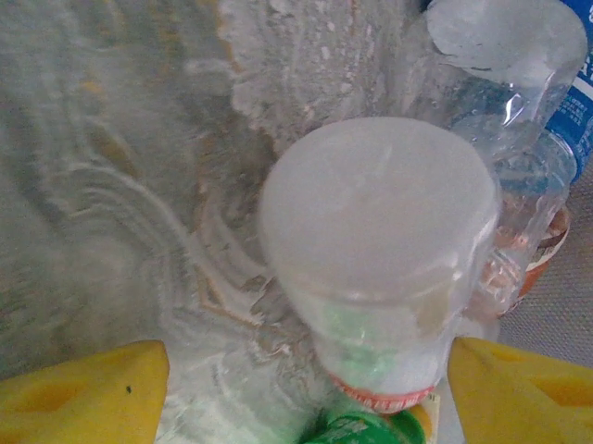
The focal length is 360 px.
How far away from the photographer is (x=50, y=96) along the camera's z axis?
6.5 cm

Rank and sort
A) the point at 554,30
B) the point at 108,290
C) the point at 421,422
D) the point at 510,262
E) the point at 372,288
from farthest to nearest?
the point at 421,422
the point at 510,262
the point at 554,30
the point at 108,290
the point at 372,288

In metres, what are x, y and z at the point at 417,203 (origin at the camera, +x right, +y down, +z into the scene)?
(0.023, -0.004, 0.071)

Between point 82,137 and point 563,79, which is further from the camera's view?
point 563,79

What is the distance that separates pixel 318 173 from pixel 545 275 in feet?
0.833

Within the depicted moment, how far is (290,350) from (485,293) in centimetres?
8.7

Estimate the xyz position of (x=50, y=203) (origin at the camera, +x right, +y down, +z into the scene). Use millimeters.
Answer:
(-49, -4, 71)

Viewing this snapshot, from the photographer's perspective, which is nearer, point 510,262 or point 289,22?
point 289,22

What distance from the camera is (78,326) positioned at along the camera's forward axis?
3.31 inches

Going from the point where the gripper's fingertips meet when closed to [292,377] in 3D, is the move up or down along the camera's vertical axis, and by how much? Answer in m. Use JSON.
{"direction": "down", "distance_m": 0.037}

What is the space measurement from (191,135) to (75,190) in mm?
28

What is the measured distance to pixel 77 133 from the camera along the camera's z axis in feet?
0.230

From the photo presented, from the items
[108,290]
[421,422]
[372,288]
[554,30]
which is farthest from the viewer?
[421,422]

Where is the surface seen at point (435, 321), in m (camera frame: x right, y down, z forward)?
(0.027, 0.020, 0.072)

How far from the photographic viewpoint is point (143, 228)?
0.287ft

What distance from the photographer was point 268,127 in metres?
0.105

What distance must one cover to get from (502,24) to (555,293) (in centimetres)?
21.9

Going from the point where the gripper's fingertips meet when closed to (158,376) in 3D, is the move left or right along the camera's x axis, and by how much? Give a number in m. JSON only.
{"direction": "left", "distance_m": 0.036}

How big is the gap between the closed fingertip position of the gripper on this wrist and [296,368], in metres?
0.083

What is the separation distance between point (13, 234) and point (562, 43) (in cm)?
15.2

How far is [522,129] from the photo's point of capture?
138mm

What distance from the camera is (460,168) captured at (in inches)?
2.96

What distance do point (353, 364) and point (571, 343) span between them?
232mm

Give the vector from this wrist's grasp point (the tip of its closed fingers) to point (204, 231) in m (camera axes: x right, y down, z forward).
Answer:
(-0.028, -0.032, 0.009)

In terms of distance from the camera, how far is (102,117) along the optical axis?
0.237 feet

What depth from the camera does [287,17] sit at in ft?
0.315
